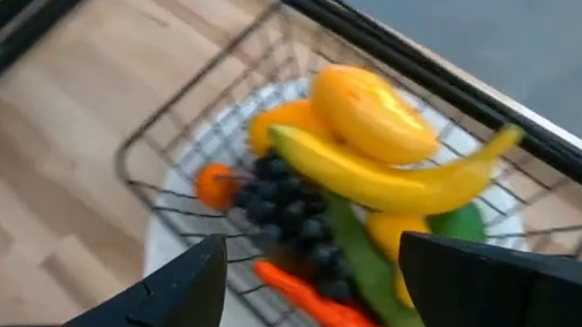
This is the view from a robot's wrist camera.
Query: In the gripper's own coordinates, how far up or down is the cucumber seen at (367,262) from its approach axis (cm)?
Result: down: 12.2 centimetres
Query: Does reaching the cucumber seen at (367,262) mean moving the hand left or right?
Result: right
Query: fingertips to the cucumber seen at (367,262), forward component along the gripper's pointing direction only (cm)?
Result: 18.4 centimetres
